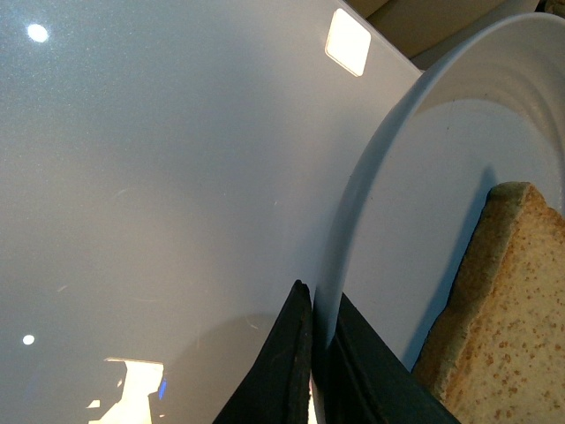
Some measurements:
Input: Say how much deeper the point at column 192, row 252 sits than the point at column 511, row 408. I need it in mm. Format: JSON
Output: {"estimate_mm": 221}
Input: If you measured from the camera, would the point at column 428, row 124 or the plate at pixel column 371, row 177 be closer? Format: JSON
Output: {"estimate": "plate at pixel column 371, row 177"}
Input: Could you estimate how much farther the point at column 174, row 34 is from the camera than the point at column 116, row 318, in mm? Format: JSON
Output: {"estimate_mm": 46}
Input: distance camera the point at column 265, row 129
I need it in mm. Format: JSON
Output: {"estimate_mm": 408}
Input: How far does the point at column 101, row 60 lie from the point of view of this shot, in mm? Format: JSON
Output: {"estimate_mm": 316}
